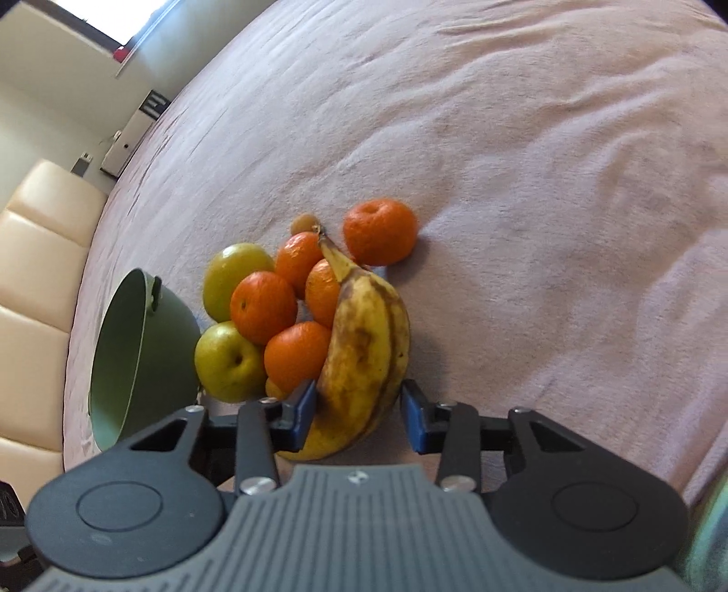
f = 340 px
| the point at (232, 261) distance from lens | 24.8 cm |
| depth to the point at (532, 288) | 16.2 cm |
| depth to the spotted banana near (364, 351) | 12.8 cm |
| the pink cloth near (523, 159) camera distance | 18.3 cm |
